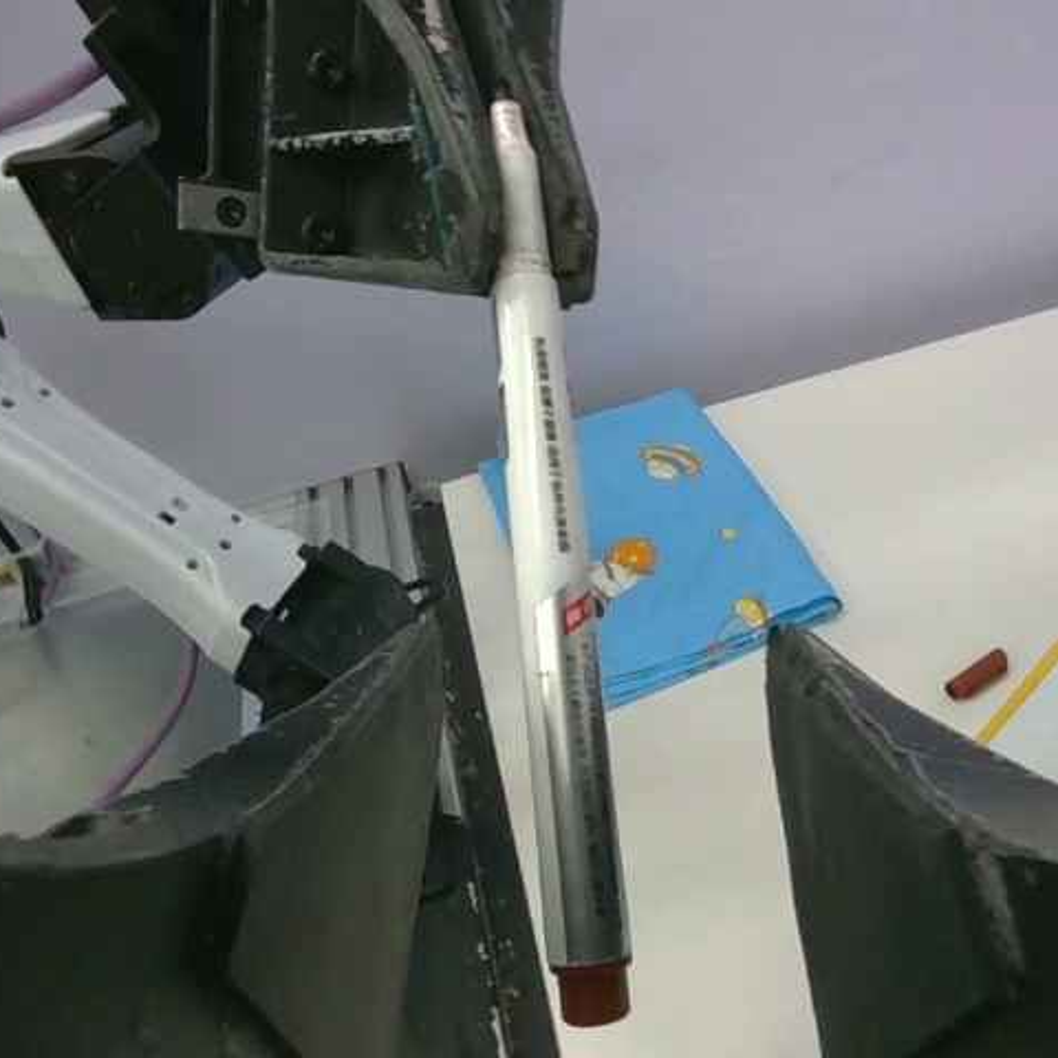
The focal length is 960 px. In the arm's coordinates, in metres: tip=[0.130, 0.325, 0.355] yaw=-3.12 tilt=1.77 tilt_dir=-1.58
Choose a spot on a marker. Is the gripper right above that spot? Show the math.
Marker: pixel (576, 836)
Where the gripper would land: (604, 639)
Gap right in the image ≈ -0.002 m
Gap up in the image ≈ -0.041 m
Image right, in the arm's axes = (cos(yaw), sin(yaw)) = (cos(-3.12), sin(-3.12)) = (-1.000, -0.022)
Image up, in the arm's axes = (-sin(yaw), cos(yaw)) = (0.022, -1.000)
Move = gap right × image right + gap up × image up = -0.002 × (-1.000, -0.022) + (-0.041) × (0.022, -1.000) = (0.001, 0.041) m
New position = tip + move = (0.130, 0.325) + (0.001, 0.041) = (0.131, 0.366) m
Distance to move = √(0.001² + 0.041²) = 0.041 m
Lined up (within 0.02 m)? 0.041 ≥ 0.02, so no
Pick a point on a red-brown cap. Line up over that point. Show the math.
Red-brown cap: pixel (596, 997)
Where the gripper would land: (604, 639)
Gap right in the image ≈ -0.001 m
Gap up in the image ≈ -0.055 m
Image right, in the arm's axes = (cos(yaw), sin(yaw)) = (cos(-3.12), sin(-3.12)) = (-1.000, -0.022)
Image up, in the arm's axes = (-sin(yaw), cos(yaw)) = (0.022, -1.000)
Move = gap right × image right + gap up × image up = -0.001 × (-1.000, -0.022) + (-0.055) × (0.022, -1.000) = (0.000, 0.055) m
New position = tip + move = (0.130, 0.325) + (0.000, 0.055) = (0.130, 0.380) m
Distance to move = √(0.000² + 0.055²) = 0.055 m
Lined up already (within 0.02 m)? 0.055 ≥ 0.02, so no
